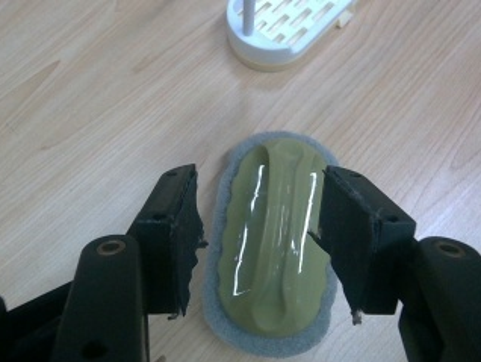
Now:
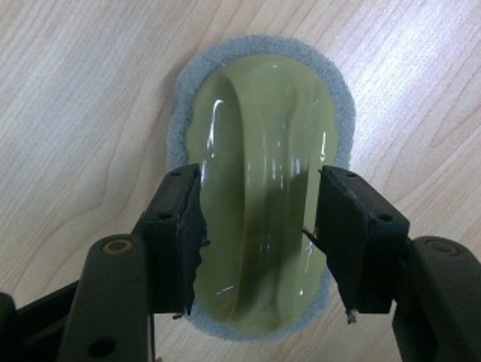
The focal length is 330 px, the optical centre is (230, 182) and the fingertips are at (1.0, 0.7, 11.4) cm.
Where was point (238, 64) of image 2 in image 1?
[270, 141]
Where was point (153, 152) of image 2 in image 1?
[207, 200]
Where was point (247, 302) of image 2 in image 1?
[256, 301]
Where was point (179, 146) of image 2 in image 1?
[226, 189]
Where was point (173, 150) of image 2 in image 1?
[222, 191]
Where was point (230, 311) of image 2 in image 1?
[244, 311]
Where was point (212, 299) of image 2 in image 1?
[229, 302]
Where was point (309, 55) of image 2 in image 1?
[314, 144]
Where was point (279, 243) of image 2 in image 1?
[284, 249]
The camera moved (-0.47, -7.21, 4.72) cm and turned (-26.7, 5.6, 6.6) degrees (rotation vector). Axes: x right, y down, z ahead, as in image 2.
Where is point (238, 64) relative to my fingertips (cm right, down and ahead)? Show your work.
Same point in image 1: (270, 141)
Lens distortion: small
With the camera's turn undone = (270, 141) rotated by (26.7, -5.6, -6.6) degrees = (226, -41)
Parallax in y = -41 - 64 = -105 px
Pixels from centre = -41 - 182 = -223 px
Depth = (focal length * move down - pixels from centre * move ahead) / parallax = (330 * (-7.21) - (-223) * 4.72) / (-105) = (-2379.3 - (-1052.56)) / (-105) = -1326.74 / (-105) = 12.6 cm
Right of the camera = (x - centre x) * depth / focal length = (238 - 230) * 12.6 / 330 = 0.3 cm
Down from the camera = (y - centre y) * depth / focal length = (64 - 182) * 12.6 / 330 = -4.5 cm
From the fingertips = (right, down, depth) - fingertips = (0.3, -4.5, 12.6) - (1.0, 0.7, 11.4) = (-0.7, -5.2, 1.2) cm
Would closing now pinch that exact spot? no
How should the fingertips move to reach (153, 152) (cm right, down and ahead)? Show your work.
Same point in image 1: (207, 200)
Lens distortion: small
With the camera's turn undone = (207, 200) rotated by (26.7, -5.6, -6.6) degrees = (163, 42)
Parallax in y = 42 - 152 = -110 px
Pixels from centre = 42 - 182 = -140 px
Depth = (focal length * move down - pixels from centre * move ahead) / parallax = (330 * (-7.21) - (-140) * 4.72) / (-110) = (-2379.3 - (-660.8)) / (-110) = -1718.5 / (-110) = 15.6 cm
Right of the camera = (x - centre x) * depth / focal length = (153 - 230) * 15.6 / 330 = -3.6 cm
Down from the camera = (y - centre y) * depth / focal length = (152 - 182) * 15.6 / 330 = -1.4 cm
From the fingertips = (right, down, depth) - fingertips = (-3.6, -1.4, 15.6) - (1.0, 0.7, 11.4) = (-4.6, -2.1, 4.2) cm
Would closing now pinch that exact spot? no
